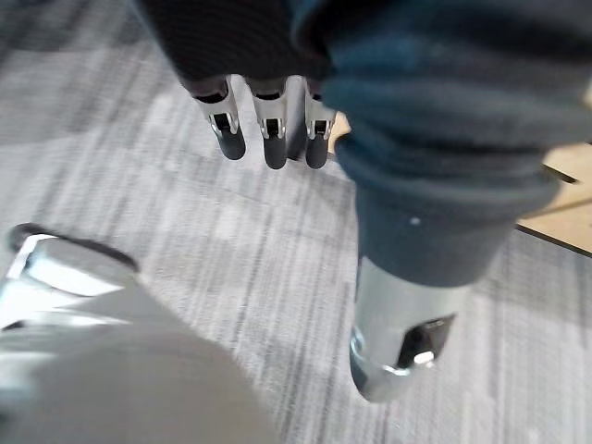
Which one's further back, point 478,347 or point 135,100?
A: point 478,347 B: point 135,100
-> A
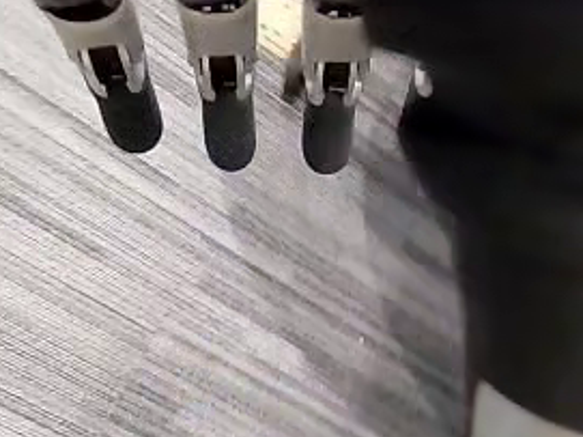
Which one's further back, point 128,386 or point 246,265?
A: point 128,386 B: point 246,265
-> B
